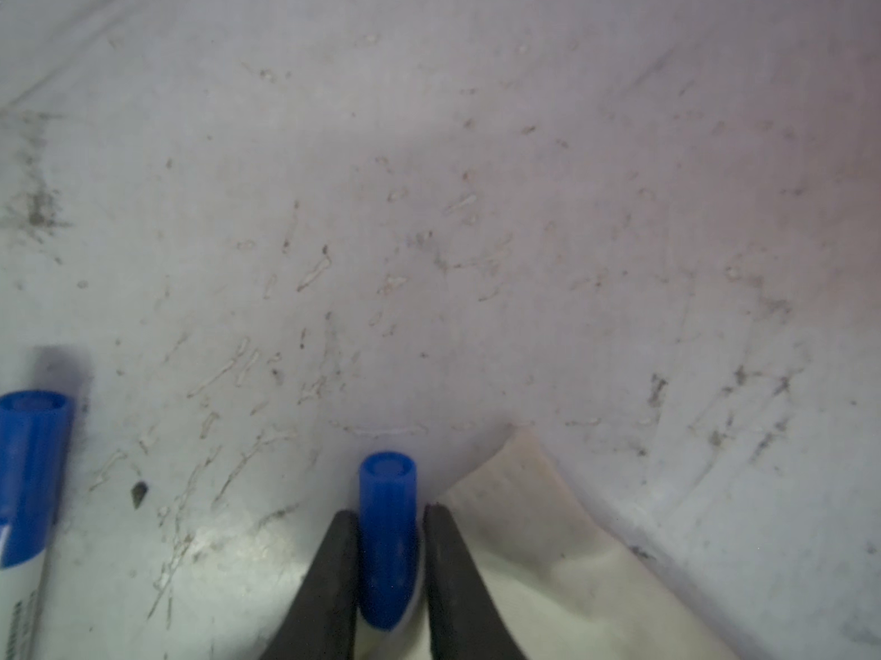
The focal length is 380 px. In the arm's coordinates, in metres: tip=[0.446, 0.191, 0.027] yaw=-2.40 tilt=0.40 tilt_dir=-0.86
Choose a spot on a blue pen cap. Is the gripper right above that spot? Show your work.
Blue pen cap: at (389, 471)
Spot straight below the gripper: (384, 528)
Offset right in the image ≈ 0.001 m
Offset up in the image ≈ 0.016 m
Image right, in the arm's axes = (cos(yaw), sin(yaw)) = (cos(-2.40), sin(-2.40)) = (-0.737, -0.675)
Image up, in the arm's axes = (-sin(yaw), cos(yaw)) = (0.675, -0.737)
Move = offset right × image right + offset up × image up = 0.001 × (-0.737, -0.675) + 0.016 × (0.675, -0.737) = (0.010, -0.012) m
Target = tip + move = (0.446, 0.191) + (0.010, -0.012) = (0.456, 0.179) m
Length of the move = √(0.010² + (-0.012)²) = 0.016 m
Lined up (within 0.02 m)? 0.016 < 0.02, so yes
